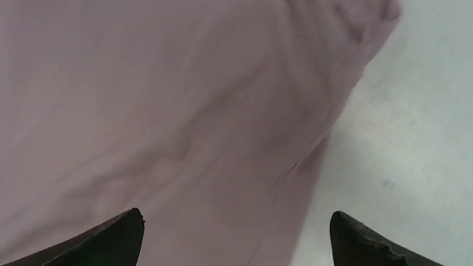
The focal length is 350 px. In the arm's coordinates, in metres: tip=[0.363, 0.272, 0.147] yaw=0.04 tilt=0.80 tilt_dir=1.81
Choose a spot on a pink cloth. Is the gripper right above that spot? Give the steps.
Pink cloth: at (175, 90)
Where the gripper would land: (275, 184)
Offset right in the picture ≈ -0.081 m
Offset up in the picture ≈ 0.074 m
Picture right, in the arm's axes = (cos(yaw), sin(yaw)) = (cos(0.04), sin(0.04)) = (0.999, 0.040)
Picture up, in the arm's axes = (-sin(yaw), cos(yaw)) = (-0.040, 0.999)
Move = offset right × picture right + offset up × picture up = -0.081 × (0.999, 0.040) + 0.074 × (-0.040, 0.999) = (-0.084, 0.071) m
Target = tip + move = (0.363, 0.272) + (-0.084, 0.071) = (0.279, 0.343) m
Distance to move = √((-0.084)² + 0.071²) = 0.110 m
Lined up (within 0.02 m)? 0.110 ≥ 0.02, so no
